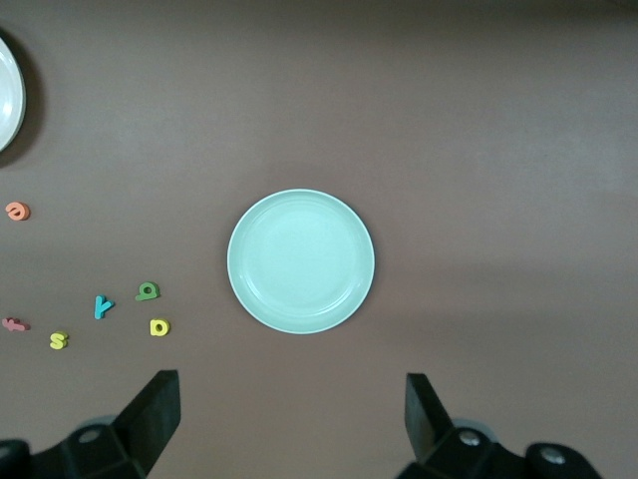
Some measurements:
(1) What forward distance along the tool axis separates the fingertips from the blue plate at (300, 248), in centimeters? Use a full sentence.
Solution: For the fingertips to be even with the blue plate at (300, 248), the arm must advance 37.6 cm.
